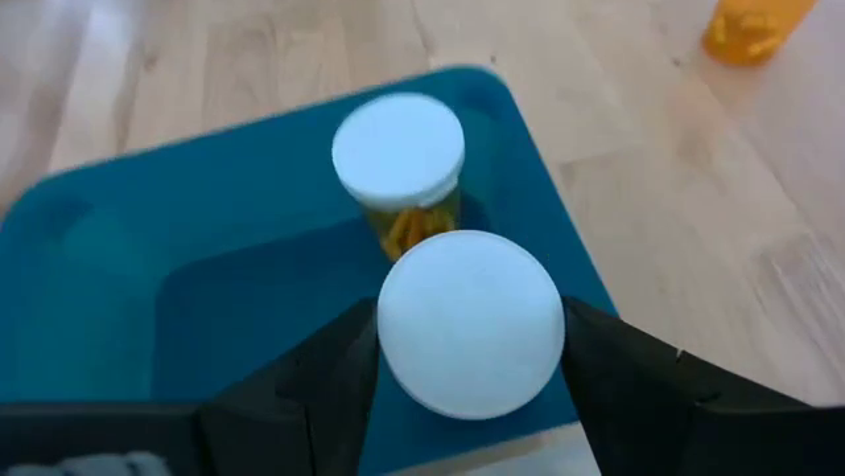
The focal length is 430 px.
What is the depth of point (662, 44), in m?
0.244
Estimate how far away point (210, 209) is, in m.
0.183
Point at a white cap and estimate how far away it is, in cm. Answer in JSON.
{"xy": [470, 308], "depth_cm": 10.0}
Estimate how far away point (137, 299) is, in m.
0.193
